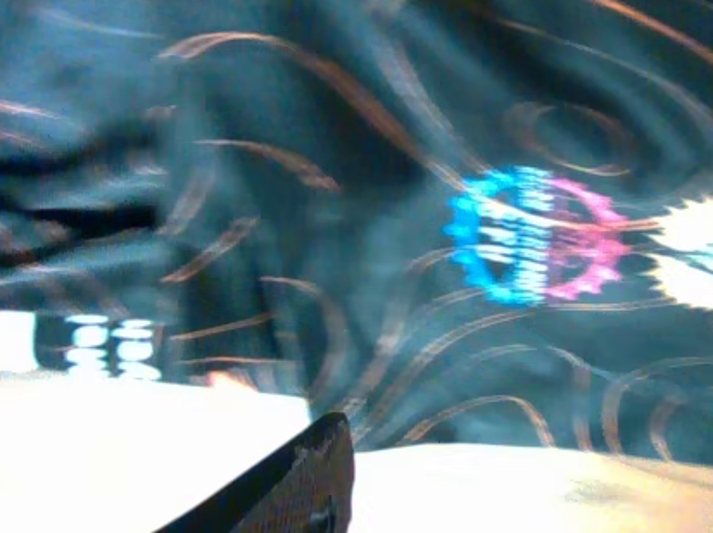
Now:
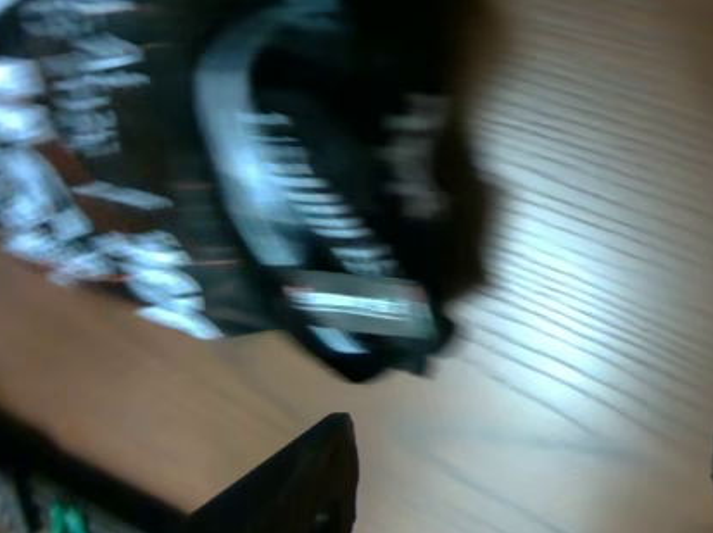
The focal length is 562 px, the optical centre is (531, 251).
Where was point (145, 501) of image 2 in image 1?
out of view
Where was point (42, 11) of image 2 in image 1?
out of view
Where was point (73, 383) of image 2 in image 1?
out of view
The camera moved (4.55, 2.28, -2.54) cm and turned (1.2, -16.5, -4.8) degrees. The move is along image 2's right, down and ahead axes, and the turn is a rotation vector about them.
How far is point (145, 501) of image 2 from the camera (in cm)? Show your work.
Same point in image 1: out of view, so can't triangulate
Estimated depth ~ 36.2 cm
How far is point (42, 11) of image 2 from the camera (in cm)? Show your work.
Same point in image 1: out of view, so can't triangulate
Estimated depth ~ 18.7 cm
